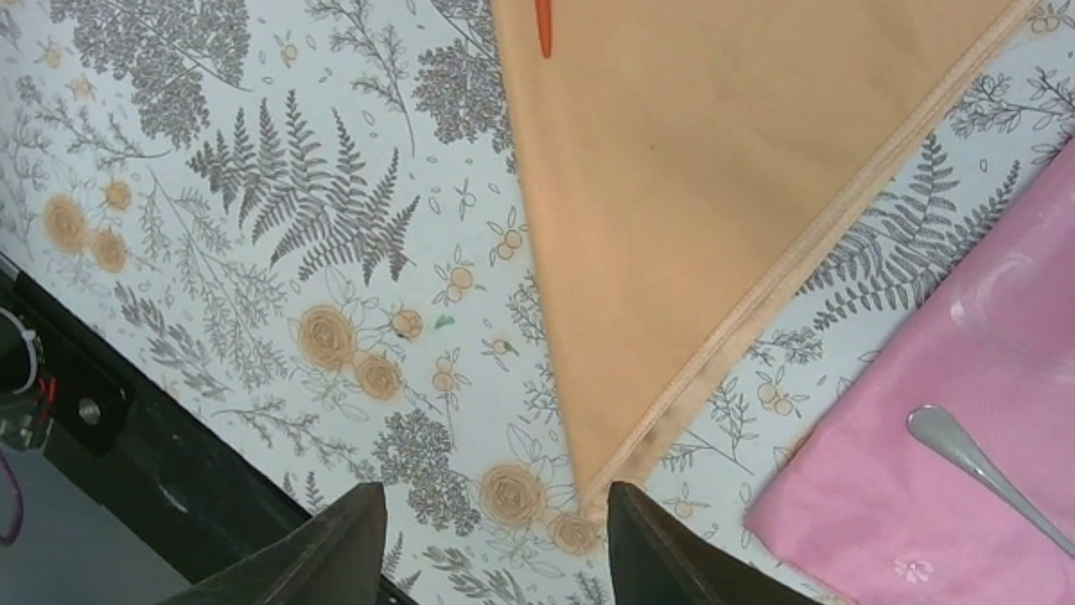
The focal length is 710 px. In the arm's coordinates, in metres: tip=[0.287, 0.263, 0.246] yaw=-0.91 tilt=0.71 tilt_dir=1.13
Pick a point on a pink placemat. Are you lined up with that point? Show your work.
Pink placemat: pixel (865, 510)
Where the gripper would land, going straight down: (662, 338)
Offset right in the picture ≈ 0.102 m
Offset up in the picture ≈ -0.077 m
Picture right, in the arm's axes = (cos(yaw), sin(yaw)) = (cos(-0.91), sin(-0.91)) = (0.614, -0.790)
Picture up, in the arm's axes = (-sin(yaw), cos(yaw)) = (0.790, 0.614)
Move = offset right * picture right + offset up * picture up = 0.102 * (0.614, -0.790) + (-0.077) * (0.790, 0.614) = (0.002, -0.128) m
New position = tip + move = (0.287, 0.263) + (0.002, -0.128) = (0.289, 0.135) m
Length of the move = sqrt(0.002^2 + (-0.128)^2) = 0.128 m
Lined up (within 0.02 m)? 0.128 >= 0.02, so no
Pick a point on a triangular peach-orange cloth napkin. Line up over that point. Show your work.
Triangular peach-orange cloth napkin: pixel (718, 115)
Where the gripper would land, going straight down: (662, 338)
Offset right in the picture ≈ 0.020 m
Offset up in the picture ≈ 0.104 m
Picture right, in the arm's axes = (cos(yaw), sin(yaw)) = (cos(-0.91), sin(-0.91)) = (0.614, -0.790)
Picture up, in the arm's axes = (-sin(yaw), cos(yaw)) = (0.790, 0.614)
Move = offset right * picture right + offset up * picture up = 0.020 * (0.614, -0.790) + 0.104 * (0.790, 0.614) = (0.094, 0.048) m
New position = tip + move = (0.287, 0.263) + (0.094, 0.048) = (0.381, 0.311) m
Length of the move = sqrt(0.094^2 + 0.048^2) = 0.106 m
Already lined up (within 0.02 m)? 0.106 >= 0.02, so no
